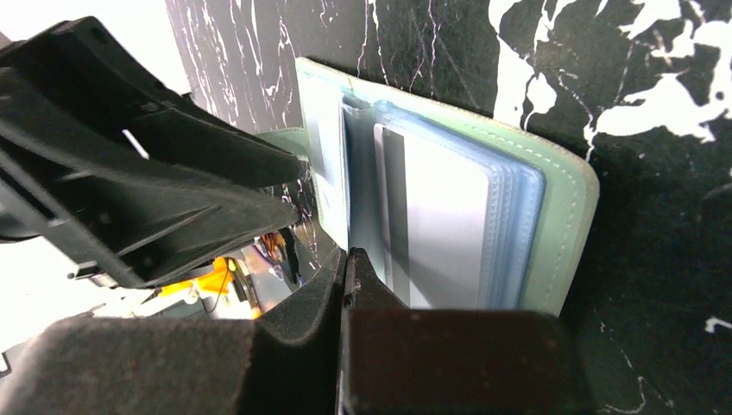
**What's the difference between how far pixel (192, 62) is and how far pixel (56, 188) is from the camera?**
340 millimetres

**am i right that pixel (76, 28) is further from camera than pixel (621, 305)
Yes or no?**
yes

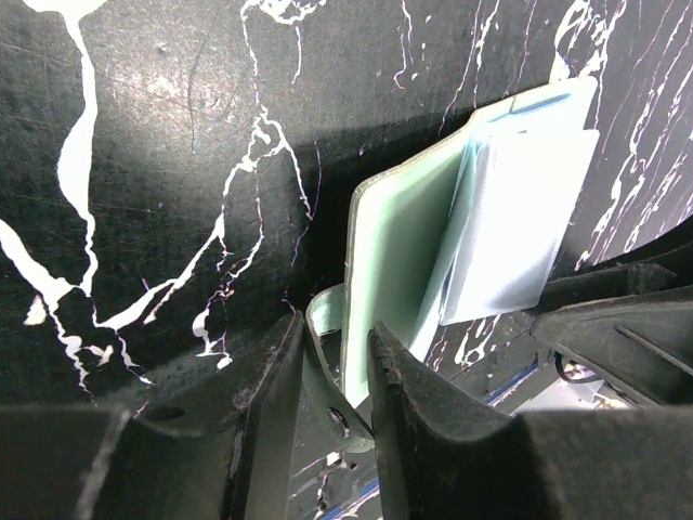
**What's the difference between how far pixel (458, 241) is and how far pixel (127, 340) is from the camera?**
60 millimetres

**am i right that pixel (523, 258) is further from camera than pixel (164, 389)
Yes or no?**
yes

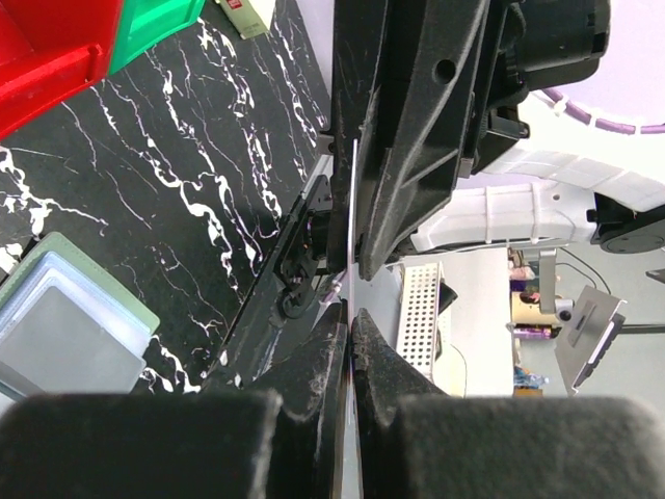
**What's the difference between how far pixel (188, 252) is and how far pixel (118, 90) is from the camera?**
55 millimetres

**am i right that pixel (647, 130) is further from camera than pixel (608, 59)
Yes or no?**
no

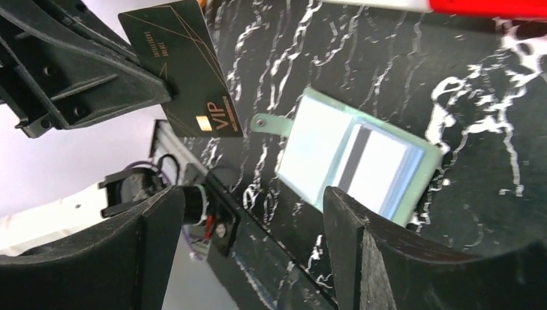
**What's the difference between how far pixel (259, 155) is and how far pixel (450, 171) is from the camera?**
189 millimetres

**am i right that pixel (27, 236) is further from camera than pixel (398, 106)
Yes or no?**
yes

